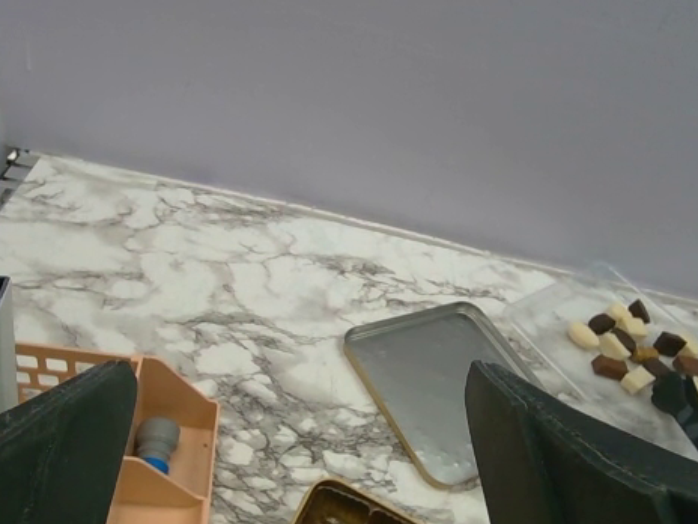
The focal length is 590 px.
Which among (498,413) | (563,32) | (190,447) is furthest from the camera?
(563,32)

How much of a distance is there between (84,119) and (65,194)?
95mm

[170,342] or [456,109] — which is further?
[456,109]

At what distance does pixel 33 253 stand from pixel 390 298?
0.379 metres

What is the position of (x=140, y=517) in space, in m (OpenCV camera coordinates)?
(-0.147, 0.179, 0.397)

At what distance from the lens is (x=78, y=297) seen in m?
0.555

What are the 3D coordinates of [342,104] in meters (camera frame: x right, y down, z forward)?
(-0.008, -0.174, 0.668)

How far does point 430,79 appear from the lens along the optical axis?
64.6 cm

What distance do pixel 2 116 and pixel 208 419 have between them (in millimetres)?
468

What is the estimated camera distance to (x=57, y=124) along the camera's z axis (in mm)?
687

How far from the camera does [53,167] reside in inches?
26.93

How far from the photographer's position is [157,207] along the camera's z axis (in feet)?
2.237

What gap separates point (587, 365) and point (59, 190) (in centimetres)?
63.5

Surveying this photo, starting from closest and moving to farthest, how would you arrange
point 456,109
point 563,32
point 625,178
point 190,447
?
point 190,447 < point 563,32 < point 456,109 < point 625,178

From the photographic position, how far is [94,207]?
65.2 centimetres

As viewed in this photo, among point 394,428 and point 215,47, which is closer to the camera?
point 394,428

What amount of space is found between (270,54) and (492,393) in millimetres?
573

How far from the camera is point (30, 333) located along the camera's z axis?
51.0 centimetres

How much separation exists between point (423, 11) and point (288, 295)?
0.317 m

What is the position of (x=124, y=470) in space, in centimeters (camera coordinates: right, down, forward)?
(-14.6, 13.5, 36.7)

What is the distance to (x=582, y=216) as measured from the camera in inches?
29.91

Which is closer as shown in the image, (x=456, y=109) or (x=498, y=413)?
(x=498, y=413)

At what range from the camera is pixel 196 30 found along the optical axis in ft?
2.021
